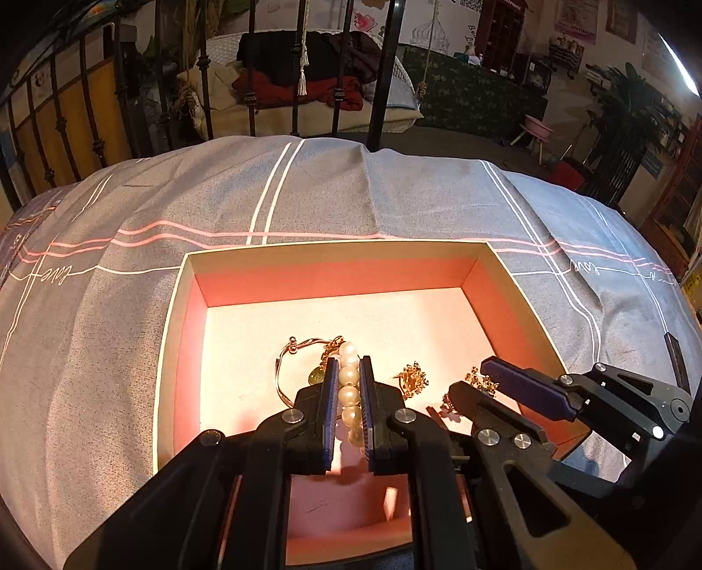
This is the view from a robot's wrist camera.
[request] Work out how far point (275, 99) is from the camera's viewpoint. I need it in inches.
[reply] 34.7
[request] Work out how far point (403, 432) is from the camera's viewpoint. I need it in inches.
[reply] 2.9
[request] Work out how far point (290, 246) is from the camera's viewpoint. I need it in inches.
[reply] 5.7
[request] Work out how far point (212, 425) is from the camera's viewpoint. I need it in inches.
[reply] 4.7
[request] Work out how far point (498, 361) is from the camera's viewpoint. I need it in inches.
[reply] 4.8
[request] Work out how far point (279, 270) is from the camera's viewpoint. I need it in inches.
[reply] 6.2
